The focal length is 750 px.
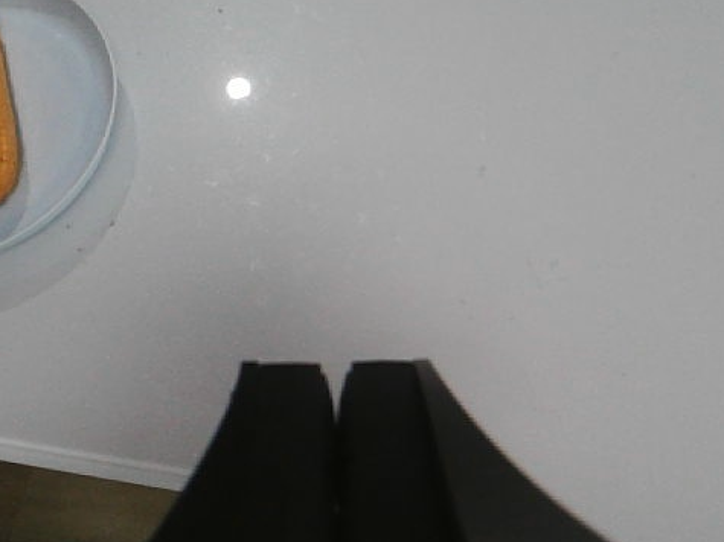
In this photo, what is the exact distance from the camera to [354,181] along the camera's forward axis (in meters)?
0.40

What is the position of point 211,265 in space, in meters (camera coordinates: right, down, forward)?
(-0.078, -0.003, 0.387)

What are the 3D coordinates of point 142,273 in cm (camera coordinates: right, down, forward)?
(-11.4, 0.1, 38.5)

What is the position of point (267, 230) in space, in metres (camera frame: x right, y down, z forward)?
(-0.050, -0.021, 0.393)

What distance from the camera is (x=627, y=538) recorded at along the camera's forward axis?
1.146 ft

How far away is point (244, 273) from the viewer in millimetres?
386

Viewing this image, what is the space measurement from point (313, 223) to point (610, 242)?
153 mm

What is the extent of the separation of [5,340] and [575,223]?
0.30m

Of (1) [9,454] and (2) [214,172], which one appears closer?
(1) [9,454]

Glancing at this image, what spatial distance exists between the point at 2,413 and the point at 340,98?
23.8cm

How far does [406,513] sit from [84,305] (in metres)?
0.33

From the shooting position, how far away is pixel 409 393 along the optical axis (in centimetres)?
10.8

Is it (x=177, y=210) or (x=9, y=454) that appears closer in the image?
(x=9, y=454)

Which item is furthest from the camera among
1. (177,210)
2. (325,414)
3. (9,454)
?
(177,210)

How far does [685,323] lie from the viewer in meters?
0.38

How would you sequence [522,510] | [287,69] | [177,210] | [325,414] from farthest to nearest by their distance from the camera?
[287,69] → [177,210] → [325,414] → [522,510]

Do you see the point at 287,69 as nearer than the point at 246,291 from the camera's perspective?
No

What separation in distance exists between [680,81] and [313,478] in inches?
15.79

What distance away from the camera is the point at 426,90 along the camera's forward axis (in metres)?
0.42

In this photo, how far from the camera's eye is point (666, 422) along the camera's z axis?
365 mm

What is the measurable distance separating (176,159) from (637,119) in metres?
0.25

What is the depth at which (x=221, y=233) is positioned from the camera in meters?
0.39

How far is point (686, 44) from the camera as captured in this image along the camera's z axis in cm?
42.9
